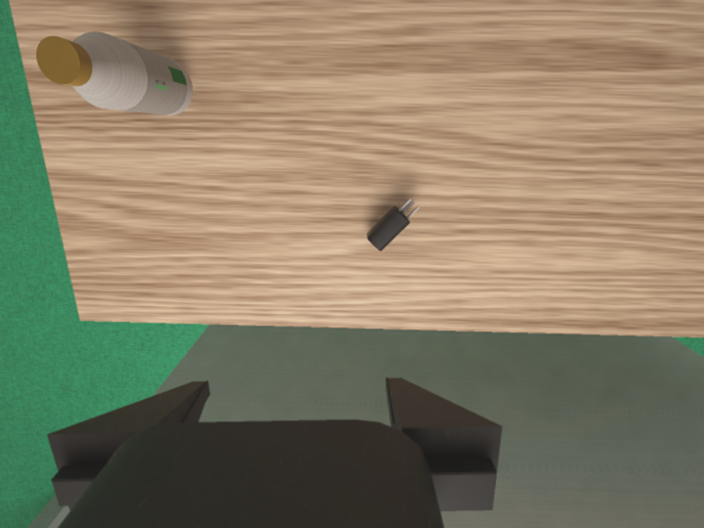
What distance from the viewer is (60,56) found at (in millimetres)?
267

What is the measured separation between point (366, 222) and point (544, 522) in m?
0.445

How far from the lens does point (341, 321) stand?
50.1cm

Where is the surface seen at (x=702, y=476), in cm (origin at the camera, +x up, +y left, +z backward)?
(-31.2, -51.4, -57.0)

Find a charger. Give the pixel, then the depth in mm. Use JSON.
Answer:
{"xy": [390, 226], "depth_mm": 429}

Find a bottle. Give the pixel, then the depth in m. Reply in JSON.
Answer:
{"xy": [115, 73], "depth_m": 0.299}

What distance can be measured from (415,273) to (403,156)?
140 mm

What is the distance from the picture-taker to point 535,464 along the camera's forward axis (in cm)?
58.5

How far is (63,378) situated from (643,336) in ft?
6.344

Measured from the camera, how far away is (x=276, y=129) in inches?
16.89

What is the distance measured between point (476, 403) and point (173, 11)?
0.733 m

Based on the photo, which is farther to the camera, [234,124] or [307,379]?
[307,379]

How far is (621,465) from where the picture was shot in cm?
58.6

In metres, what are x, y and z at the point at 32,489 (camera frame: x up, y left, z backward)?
(-0.973, 1.379, -1.680)

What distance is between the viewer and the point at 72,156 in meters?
0.443

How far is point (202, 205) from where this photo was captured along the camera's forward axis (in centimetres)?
45.8

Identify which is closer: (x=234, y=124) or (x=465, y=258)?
(x=234, y=124)

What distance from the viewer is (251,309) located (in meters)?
0.499

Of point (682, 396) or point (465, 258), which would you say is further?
point (682, 396)
